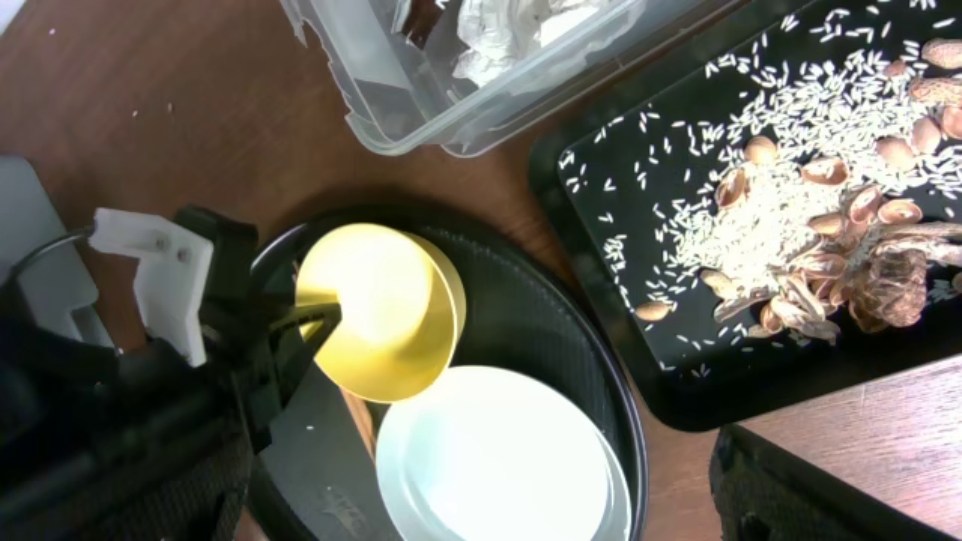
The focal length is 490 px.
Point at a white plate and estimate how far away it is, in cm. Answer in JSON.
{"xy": [499, 471], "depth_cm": 35.3}
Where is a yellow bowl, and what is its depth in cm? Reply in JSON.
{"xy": [376, 269], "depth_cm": 34.8}
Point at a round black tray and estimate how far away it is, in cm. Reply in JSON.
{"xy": [529, 335], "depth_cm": 32.9}
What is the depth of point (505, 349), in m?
0.34
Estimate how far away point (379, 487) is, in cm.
37.4
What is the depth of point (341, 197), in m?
0.36
